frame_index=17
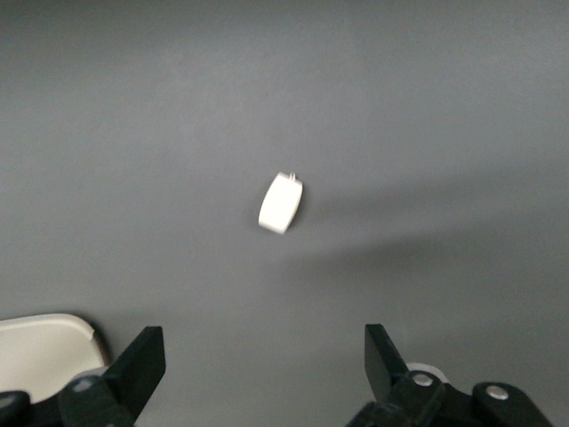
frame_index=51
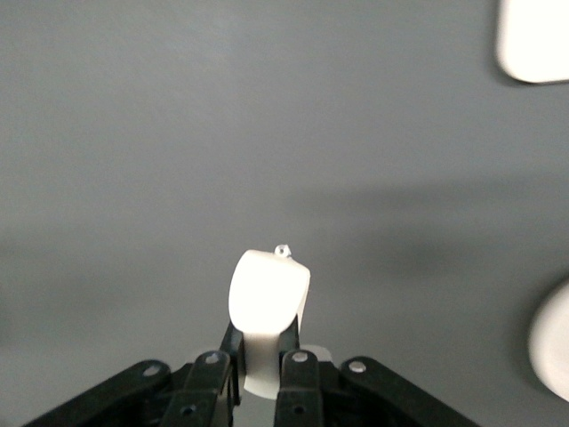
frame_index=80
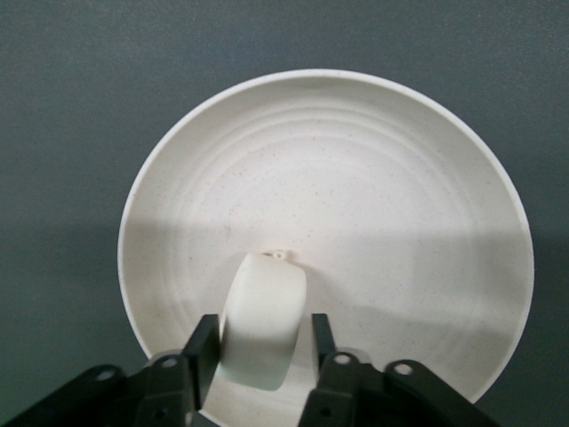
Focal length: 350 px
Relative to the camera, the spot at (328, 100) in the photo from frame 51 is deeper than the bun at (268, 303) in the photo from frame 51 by 219 millimetres.
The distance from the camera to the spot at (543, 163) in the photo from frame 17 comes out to 398 millimetres.
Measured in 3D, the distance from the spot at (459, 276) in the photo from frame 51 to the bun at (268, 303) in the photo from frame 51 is 347 millimetres.
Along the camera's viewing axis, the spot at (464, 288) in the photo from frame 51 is 417 millimetres out.
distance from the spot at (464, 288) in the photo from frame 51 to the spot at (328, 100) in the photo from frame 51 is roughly 277 millimetres
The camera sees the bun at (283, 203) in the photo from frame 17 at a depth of 400 millimetres.
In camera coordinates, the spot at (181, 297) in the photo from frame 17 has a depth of 456 millimetres.
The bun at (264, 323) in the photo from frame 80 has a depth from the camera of 148 millimetres.
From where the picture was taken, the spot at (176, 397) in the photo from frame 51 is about 92 millimetres away.
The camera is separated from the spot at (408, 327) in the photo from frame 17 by 450 millimetres.
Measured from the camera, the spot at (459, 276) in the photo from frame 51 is 413 millimetres away.
